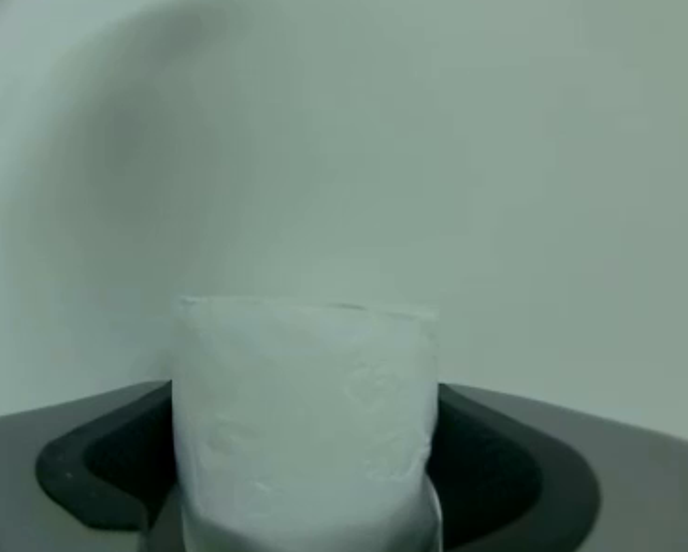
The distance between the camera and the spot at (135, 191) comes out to 15.6 cm.
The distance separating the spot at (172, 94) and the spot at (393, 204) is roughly 17.7 cm.
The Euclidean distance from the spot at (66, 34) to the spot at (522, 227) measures 47.5 cm.
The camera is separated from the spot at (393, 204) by 14.5 cm.
